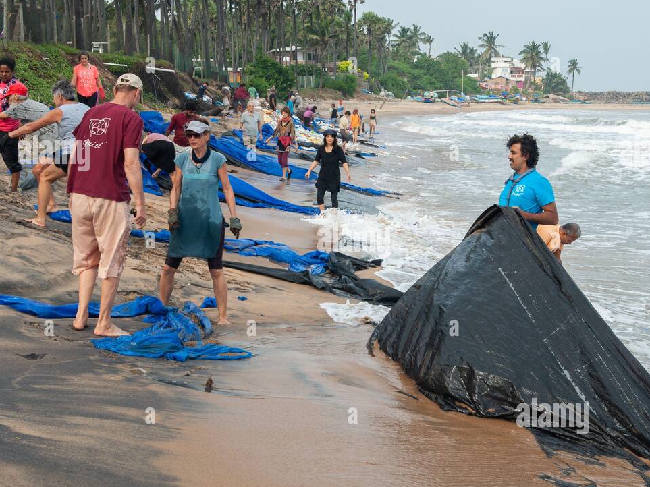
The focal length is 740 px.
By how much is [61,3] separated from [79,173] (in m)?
51.3

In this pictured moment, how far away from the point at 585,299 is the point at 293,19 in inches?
2932

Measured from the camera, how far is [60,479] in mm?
2718

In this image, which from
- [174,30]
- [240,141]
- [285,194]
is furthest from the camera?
[174,30]

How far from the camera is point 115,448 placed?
10.1 feet

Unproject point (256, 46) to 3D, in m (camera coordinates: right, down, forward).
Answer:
(-6.03, -17.45, 66.84)

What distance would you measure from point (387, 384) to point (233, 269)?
3.59 m

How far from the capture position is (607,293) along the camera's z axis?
26.7ft

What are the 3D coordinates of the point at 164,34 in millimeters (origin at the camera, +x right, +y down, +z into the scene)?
(-8252, -10771, 38965)

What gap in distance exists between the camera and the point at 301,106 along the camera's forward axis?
32987mm

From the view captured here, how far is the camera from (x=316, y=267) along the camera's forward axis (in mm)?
8373

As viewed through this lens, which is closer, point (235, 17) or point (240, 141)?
point (240, 141)

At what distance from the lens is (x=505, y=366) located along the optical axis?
4.15 metres

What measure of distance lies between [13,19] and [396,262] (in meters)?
19.4

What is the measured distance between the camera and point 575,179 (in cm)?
2168

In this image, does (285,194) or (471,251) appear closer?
(471,251)

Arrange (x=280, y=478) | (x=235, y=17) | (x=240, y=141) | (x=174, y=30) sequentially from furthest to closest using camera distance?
(x=235, y=17)
(x=174, y=30)
(x=240, y=141)
(x=280, y=478)

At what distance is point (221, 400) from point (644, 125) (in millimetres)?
55563

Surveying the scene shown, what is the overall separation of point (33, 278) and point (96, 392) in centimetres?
245

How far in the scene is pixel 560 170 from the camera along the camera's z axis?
23958 millimetres

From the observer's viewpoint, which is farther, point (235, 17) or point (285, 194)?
point (235, 17)

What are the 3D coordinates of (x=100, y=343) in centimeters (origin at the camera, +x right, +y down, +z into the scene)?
(-136, 61, 454)

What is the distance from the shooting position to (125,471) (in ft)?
9.47
